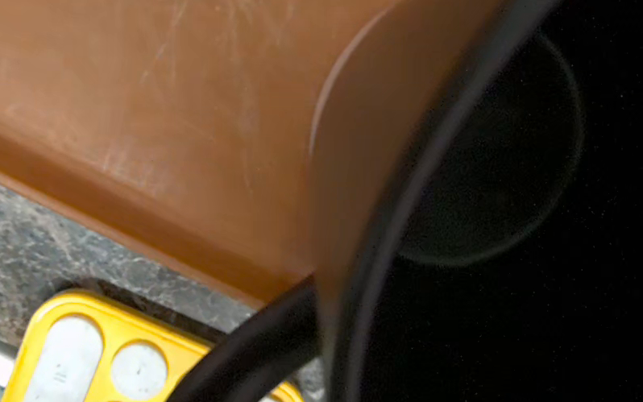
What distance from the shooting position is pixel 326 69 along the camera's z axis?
137 mm

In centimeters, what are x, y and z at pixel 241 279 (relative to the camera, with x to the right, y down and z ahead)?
(-2.2, 2.0, 14.3)

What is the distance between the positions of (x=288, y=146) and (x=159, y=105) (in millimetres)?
34

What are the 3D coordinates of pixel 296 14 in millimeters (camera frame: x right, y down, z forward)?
(-7, -41, 133)

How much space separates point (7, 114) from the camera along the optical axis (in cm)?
12.8

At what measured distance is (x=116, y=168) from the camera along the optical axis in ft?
0.445

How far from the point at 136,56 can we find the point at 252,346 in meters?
0.073

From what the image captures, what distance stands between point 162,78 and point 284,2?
0.034 metres

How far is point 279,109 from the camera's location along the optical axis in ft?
0.453

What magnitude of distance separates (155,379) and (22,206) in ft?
0.192

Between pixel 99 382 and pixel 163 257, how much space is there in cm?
4.3

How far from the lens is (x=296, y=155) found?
142mm

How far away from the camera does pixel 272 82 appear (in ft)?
0.447

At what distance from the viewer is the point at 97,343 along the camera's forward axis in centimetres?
14.0

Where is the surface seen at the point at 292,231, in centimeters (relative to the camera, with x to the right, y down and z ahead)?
(-0.9, 0.8, 14.7)

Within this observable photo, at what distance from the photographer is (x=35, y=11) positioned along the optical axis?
123mm

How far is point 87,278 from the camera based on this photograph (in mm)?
146

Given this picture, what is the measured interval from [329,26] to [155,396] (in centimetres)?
10.4
